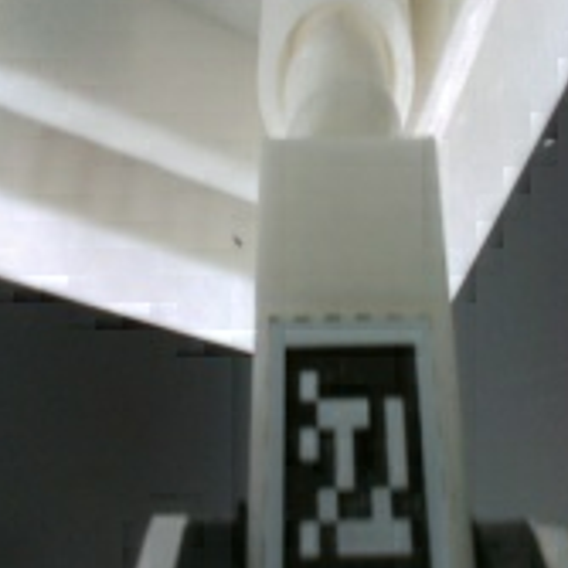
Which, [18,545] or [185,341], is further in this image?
[18,545]

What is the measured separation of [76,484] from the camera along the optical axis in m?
0.262

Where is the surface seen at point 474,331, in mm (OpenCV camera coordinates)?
(71, 10, 196)

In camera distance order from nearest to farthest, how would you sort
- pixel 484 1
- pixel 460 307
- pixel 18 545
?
pixel 484 1
pixel 460 307
pixel 18 545

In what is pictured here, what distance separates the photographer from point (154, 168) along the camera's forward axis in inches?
5.33

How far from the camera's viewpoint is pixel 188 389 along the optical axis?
220mm

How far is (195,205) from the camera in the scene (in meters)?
0.136

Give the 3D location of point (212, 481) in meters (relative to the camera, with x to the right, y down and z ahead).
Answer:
(-0.033, 0.052, 0.257)

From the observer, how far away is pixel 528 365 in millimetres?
205

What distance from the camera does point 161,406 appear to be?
227 millimetres

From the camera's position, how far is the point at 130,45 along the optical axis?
125 mm

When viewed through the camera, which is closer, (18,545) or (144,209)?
(144,209)

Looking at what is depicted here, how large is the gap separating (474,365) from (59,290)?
0.484ft

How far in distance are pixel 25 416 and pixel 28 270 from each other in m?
0.111

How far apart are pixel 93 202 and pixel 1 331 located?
0.096 meters

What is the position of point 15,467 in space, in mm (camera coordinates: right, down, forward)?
(-122, 47, 255)

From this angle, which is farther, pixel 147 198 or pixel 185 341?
pixel 185 341

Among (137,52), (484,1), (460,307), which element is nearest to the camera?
(484,1)

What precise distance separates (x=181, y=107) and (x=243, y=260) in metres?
0.026

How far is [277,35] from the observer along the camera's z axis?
10.3 centimetres

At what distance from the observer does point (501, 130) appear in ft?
0.373

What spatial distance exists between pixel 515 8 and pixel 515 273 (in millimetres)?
92

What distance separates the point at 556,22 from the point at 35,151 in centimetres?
11.5
